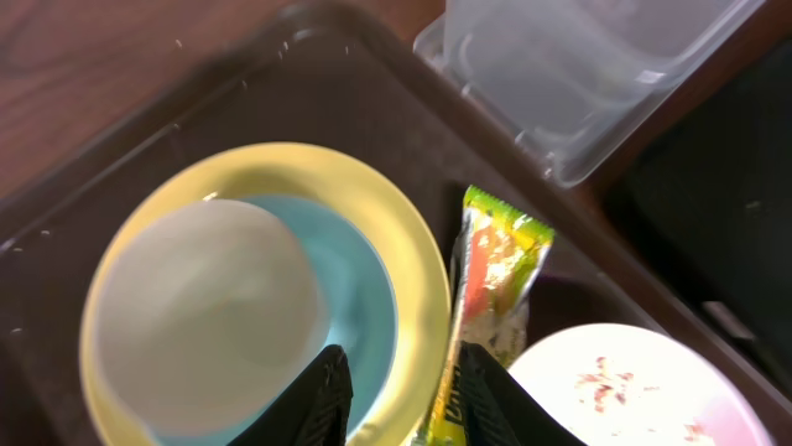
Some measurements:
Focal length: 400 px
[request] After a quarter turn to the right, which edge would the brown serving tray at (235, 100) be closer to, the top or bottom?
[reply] Top.
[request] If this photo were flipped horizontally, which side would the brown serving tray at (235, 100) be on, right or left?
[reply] Right.
